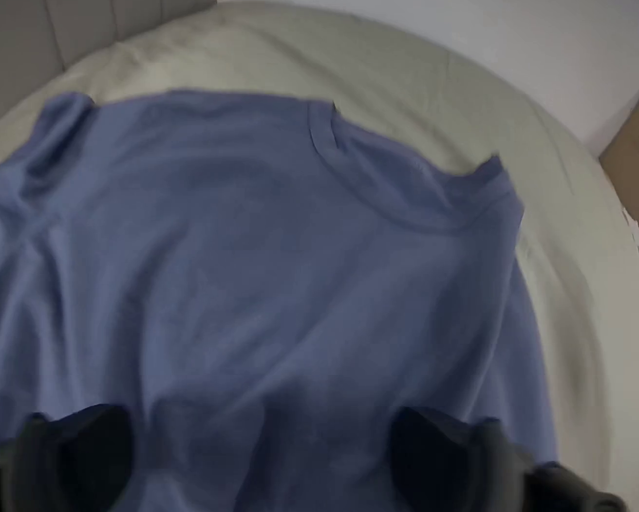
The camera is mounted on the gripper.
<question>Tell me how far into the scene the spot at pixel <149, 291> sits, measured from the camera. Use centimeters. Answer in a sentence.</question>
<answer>Relative to the camera, the spot at pixel <149, 291> sits at a depth of 14.0 centimeters.</answer>
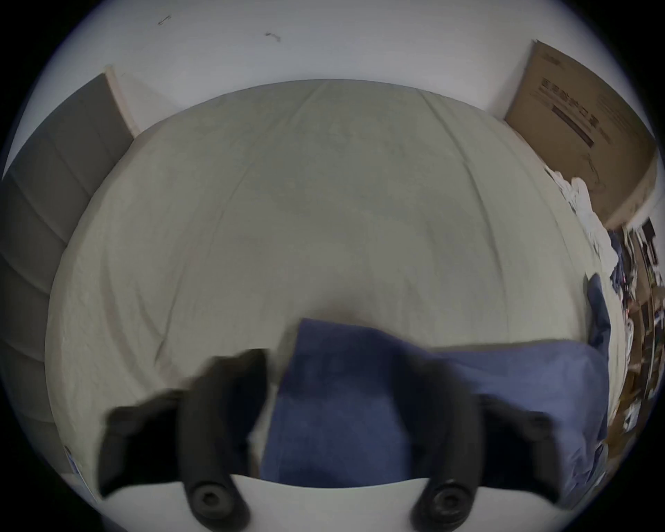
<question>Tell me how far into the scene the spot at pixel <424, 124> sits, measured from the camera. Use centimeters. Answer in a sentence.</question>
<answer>Relative to the camera, the spot at pixel <424, 124> sits at a depth of 26.5 centimeters.</answer>
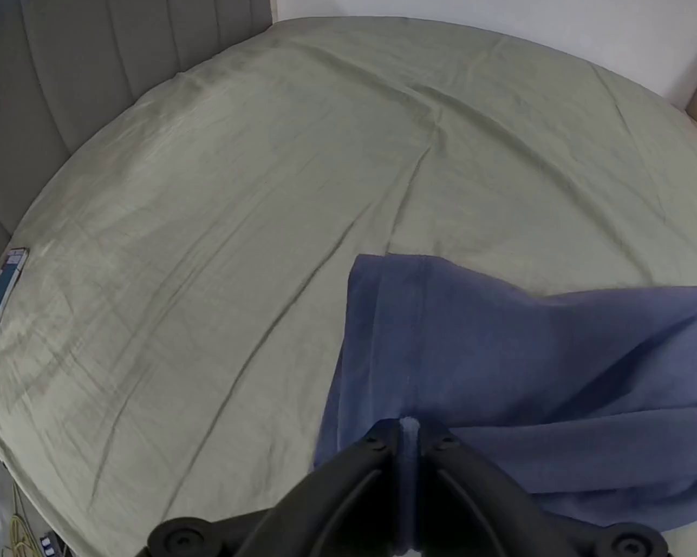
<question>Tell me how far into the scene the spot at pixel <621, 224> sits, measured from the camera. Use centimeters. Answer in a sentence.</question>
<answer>Relative to the camera, the spot at pixel <621, 224> sits at a depth of 18.5 centimeters.</answer>
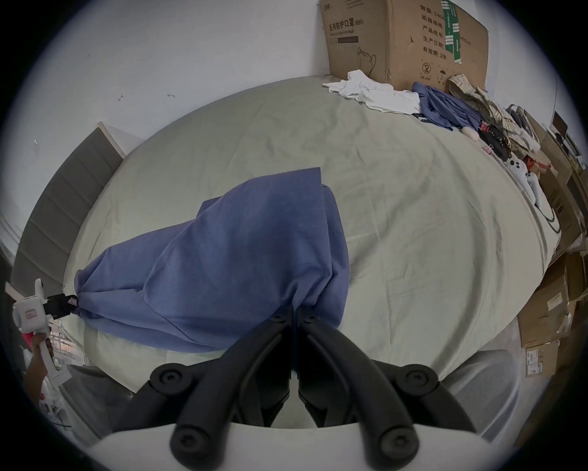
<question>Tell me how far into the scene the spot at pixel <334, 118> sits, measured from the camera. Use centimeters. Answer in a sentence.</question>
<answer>Relative to the camera, the spot at pixel <334, 118> sits at a depth of 32.0 centimeters.</answer>
